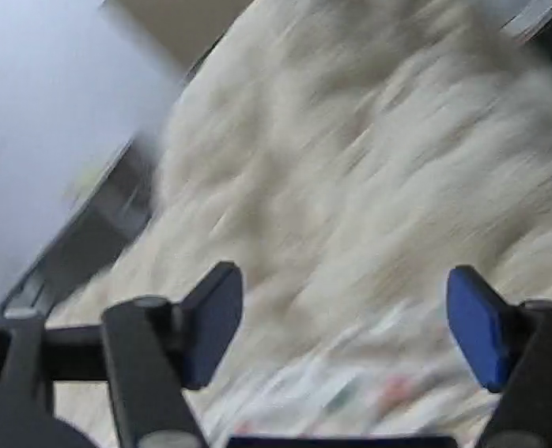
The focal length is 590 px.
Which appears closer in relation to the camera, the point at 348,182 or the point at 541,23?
the point at 348,182

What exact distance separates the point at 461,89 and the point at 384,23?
0.207 meters

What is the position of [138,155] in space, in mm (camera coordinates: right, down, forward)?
(-539, -256, 2228)

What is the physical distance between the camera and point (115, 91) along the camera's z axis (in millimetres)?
2145

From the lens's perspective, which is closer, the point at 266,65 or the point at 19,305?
the point at 266,65

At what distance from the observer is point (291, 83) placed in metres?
0.630

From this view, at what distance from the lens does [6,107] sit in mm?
2267

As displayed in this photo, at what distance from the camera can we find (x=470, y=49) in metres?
0.620

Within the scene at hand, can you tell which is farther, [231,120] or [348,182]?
[231,120]

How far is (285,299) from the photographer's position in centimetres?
45.0

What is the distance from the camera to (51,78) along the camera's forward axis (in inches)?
85.07

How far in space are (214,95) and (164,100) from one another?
1468 millimetres

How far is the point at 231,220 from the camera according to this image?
0.627 metres

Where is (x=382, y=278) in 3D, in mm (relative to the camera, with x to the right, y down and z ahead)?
(64, 34, 354)

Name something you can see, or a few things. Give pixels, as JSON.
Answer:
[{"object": "fluffy cream blanket", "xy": [387, 130]}]

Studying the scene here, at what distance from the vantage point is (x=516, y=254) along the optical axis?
29.6cm

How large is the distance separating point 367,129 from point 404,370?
0.996ft

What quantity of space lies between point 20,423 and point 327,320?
1.122 ft
